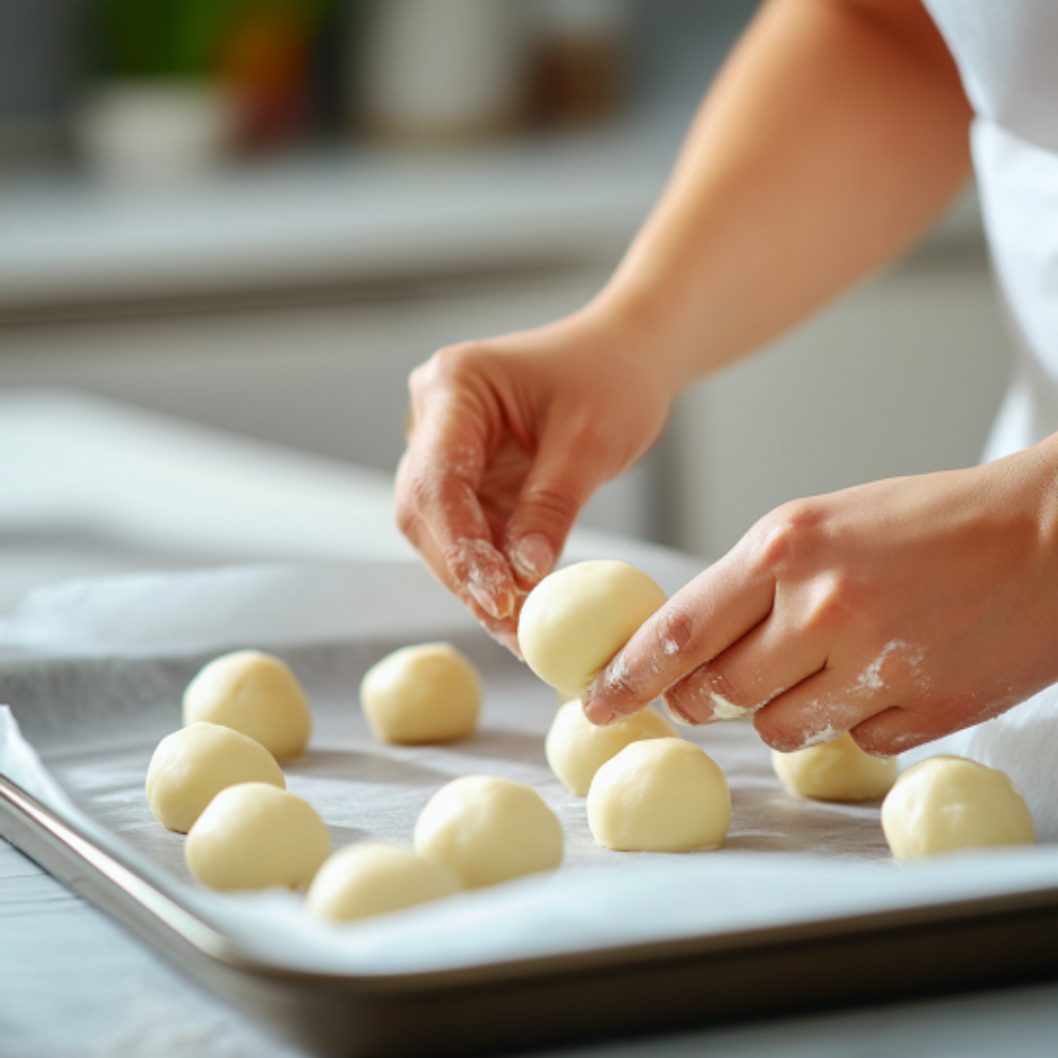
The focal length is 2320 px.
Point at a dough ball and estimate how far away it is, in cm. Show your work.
Location: (953, 810)
Edge pixels: (881, 811), (1027, 808)
Size in pixels = sqrt((1027 - 881)**2 + (811 - 808)**2) = 146 px
Physical size ~ 4.2 cm
Distance from the camera = focal length * physical size / size in pixels = 2320 * 4.2 / 146 = 66.7 cm
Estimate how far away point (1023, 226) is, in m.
0.826
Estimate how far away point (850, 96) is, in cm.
89.0
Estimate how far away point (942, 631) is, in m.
0.636
